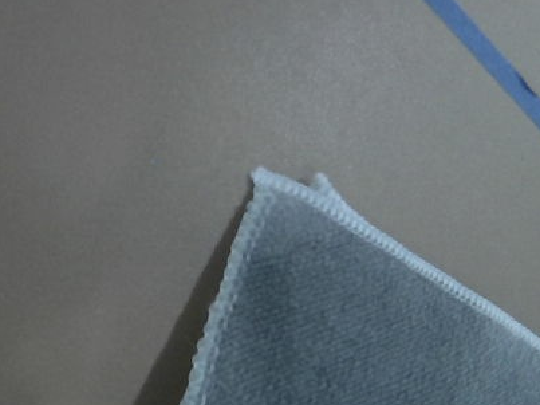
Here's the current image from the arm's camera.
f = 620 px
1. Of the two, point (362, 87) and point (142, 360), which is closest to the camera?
point (142, 360)
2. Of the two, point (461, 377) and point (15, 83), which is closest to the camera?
point (15, 83)
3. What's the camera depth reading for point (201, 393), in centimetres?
16.1 centimetres
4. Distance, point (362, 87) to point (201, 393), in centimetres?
10.9 centimetres
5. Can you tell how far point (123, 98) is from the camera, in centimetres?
16.4 centimetres
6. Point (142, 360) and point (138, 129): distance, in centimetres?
6.1 centimetres
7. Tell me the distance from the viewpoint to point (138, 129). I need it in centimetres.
16.5 centimetres
